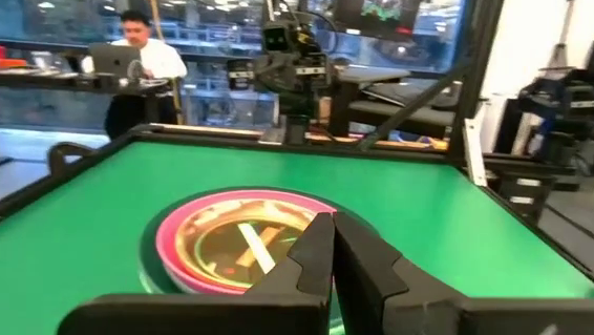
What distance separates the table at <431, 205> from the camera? 56 centimeters
